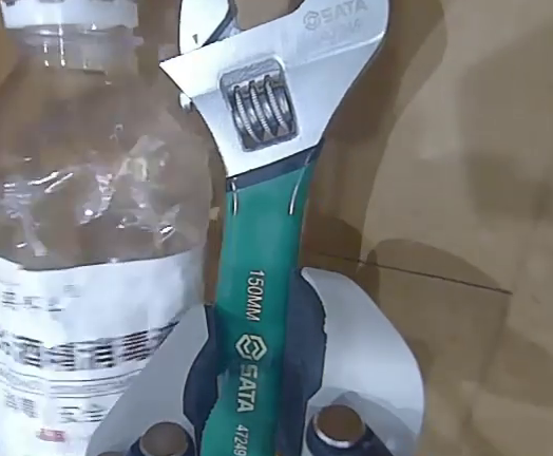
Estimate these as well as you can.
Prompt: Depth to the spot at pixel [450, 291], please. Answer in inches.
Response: 5.2in

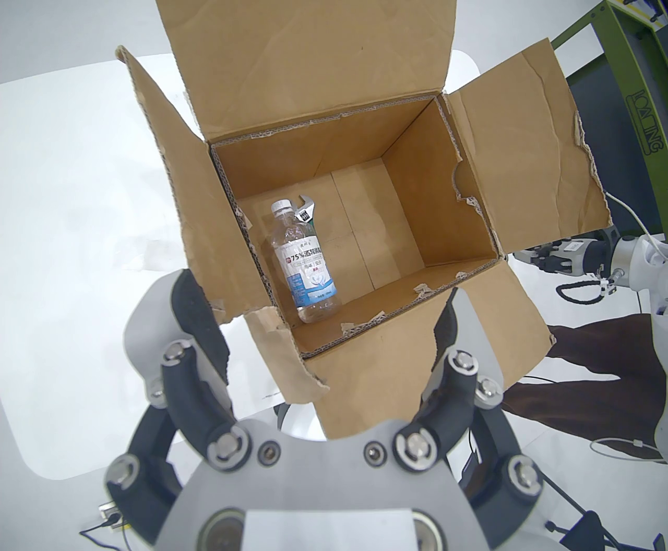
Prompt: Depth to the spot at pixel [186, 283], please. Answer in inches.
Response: 3.8in

